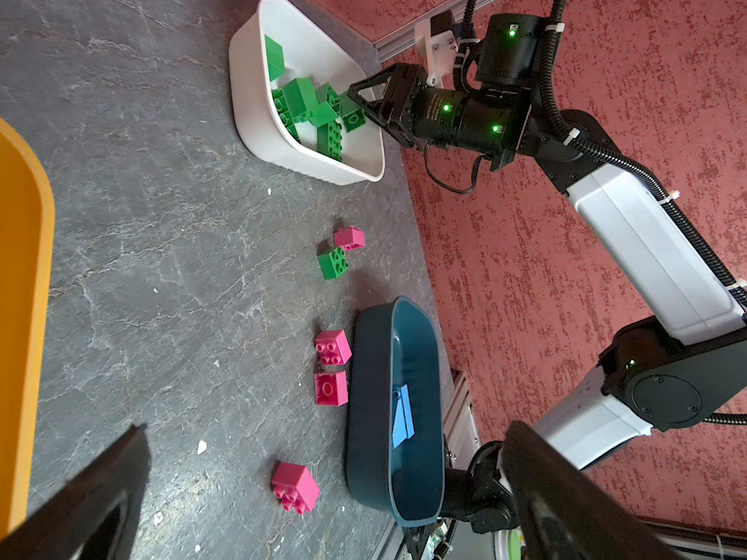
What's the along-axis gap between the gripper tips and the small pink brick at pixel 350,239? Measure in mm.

372 millimeters

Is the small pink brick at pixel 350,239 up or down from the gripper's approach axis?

down

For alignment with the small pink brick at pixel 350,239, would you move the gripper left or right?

right

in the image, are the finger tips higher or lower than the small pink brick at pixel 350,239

lower

